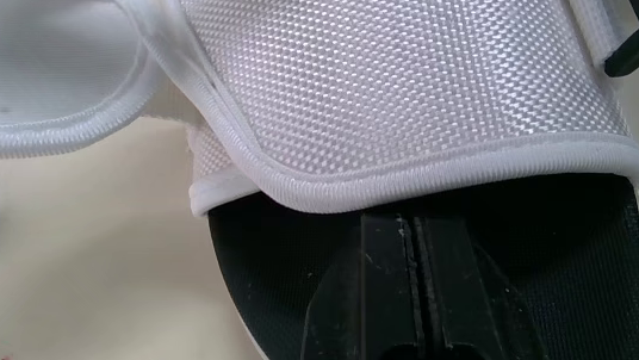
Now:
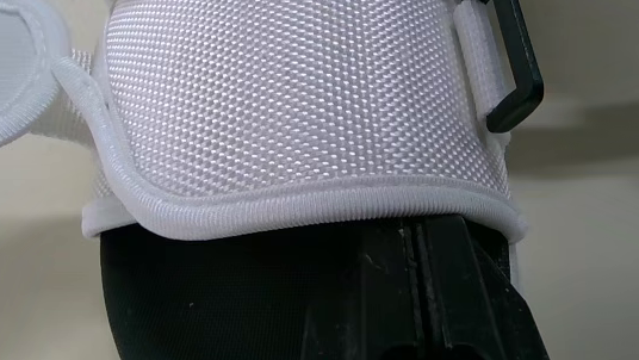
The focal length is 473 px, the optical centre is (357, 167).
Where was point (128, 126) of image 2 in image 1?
[242, 94]
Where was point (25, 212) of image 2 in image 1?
[111, 210]
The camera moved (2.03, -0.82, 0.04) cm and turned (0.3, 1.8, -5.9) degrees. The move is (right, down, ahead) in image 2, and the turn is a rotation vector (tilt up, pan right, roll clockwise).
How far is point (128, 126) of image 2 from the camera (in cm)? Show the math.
Same point in image 1: (242, 94)
Lens distortion: small
Corrected for the turn = (242, 94) rotated by (-0.3, -1.8, 5.9) degrees = (234, 84)
Parallax in x = 234 − 128 = 106 px
Pixels from centre = 234 − 357 = -123 px
Depth = (focal length × move right − pixels from centre × move ahead) ÷ parallax = (473 × 2.03 − (-123) × 0.04) ÷ 106 = (960.19 − (-4.92)) ÷ 106 = 965.11 ÷ 106 = 9.1 cm
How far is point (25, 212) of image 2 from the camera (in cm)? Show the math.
Same point in image 1: (111, 210)
Lens distortion: small
Corrected for the turn = (111, 210) rotated by (-0.3, -1.8, 5.9) degrees = (88, 187)
Parallax in x = 88 − 25 = 63 px
Pixels from centre = 88 − 357 = -269 px
Depth = (focal length × move right − pixels from centre × move ahead) ÷ parallax = (473 × 2.03 − (-269) × 0.04) ÷ 63 = (960.19 − (-10.76)) ÷ 63 = 970.95 ÷ 63 = 15.4 cm
